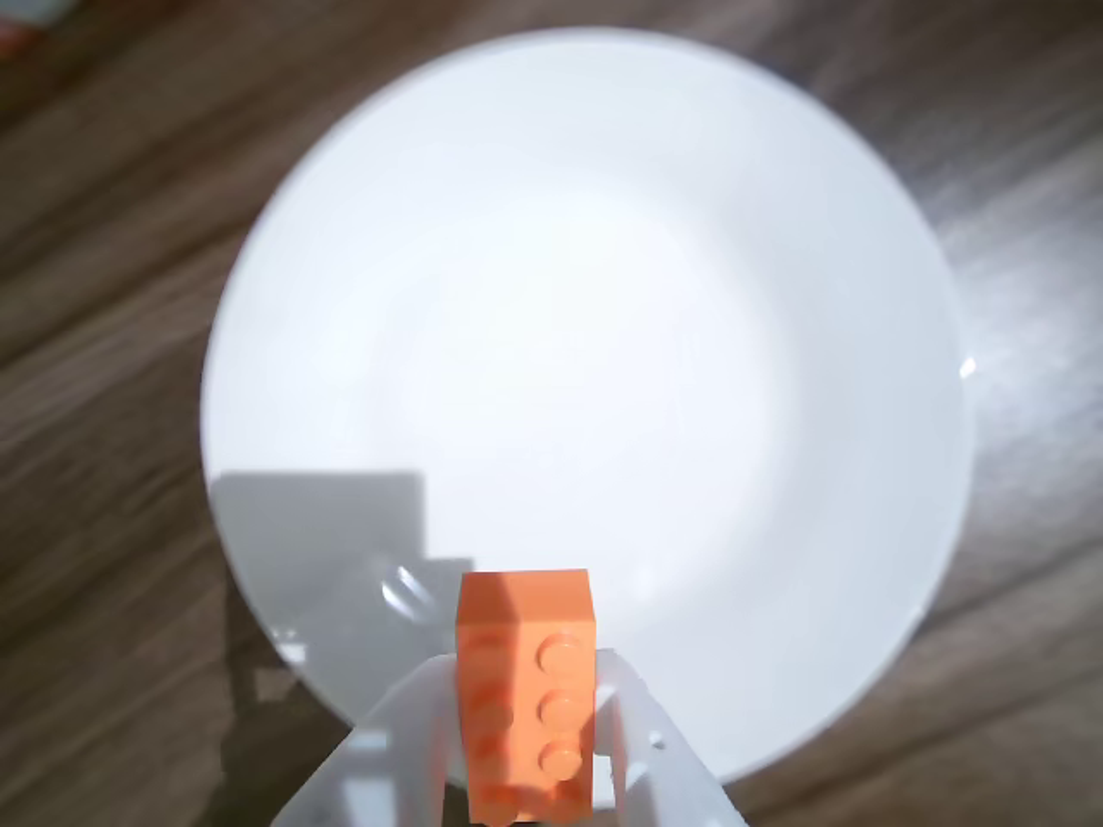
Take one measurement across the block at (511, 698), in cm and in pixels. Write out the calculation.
True size ~ 2.0 cm
Edges: (459, 698), (593, 698)
Size in pixels = 593 - 459 = 134 px
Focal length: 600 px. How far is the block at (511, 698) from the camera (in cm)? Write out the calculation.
Distance = focal length * true size / size in pixels = 600 * 2.0 / 134 = 9.0 cm
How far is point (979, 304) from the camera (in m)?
0.154
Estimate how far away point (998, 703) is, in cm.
14.4
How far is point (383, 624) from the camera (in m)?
0.157
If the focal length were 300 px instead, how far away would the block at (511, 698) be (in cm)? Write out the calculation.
Distance = focal length * true size / size in pixels = 300 * 2.0 / 134 = 4.5 cm
